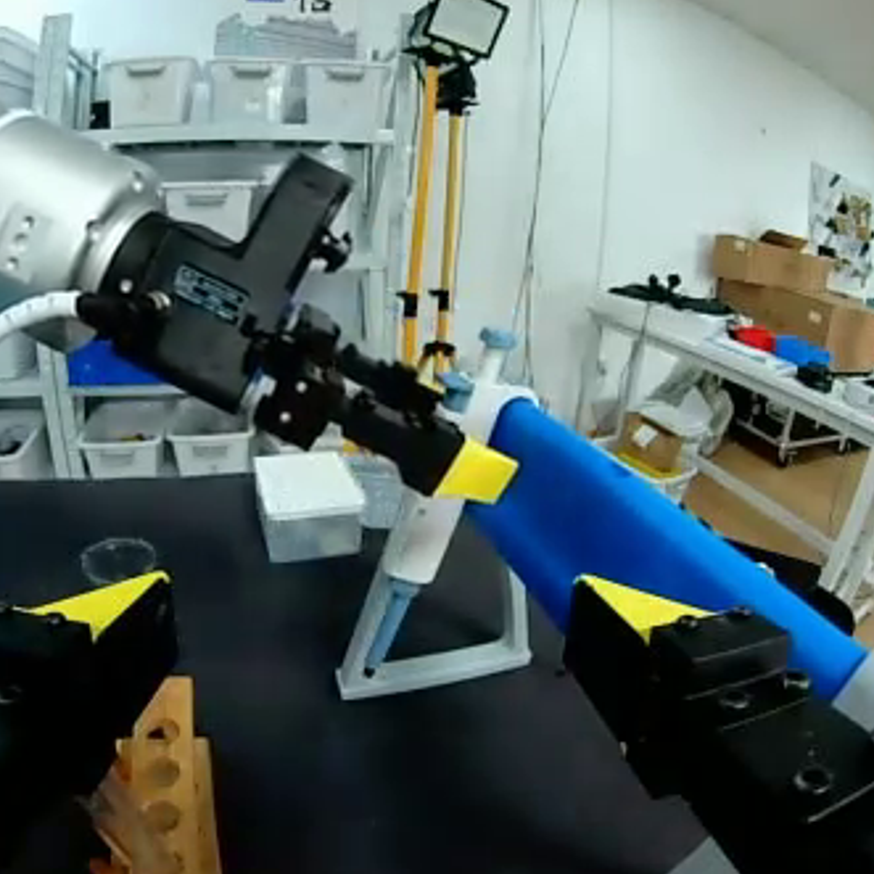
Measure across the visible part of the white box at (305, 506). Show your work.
Real span ~ 10.6 cm
Edges: (260, 510), (363, 501)
Span in the image = sqrt((363 - 260)**2 + (510 - 501)**2) = 103 px
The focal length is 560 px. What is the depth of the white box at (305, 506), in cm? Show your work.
Depth = focal length * real span / span in the image = 560 * 10.6 / 103 = 57.6 cm
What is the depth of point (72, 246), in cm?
18.8
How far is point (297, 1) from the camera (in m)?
1.926
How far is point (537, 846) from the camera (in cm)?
25.7
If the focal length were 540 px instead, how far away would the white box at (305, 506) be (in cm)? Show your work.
Depth = focal length * real span / span in the image = 540 * 10.6 / 103 = 55.6 cm
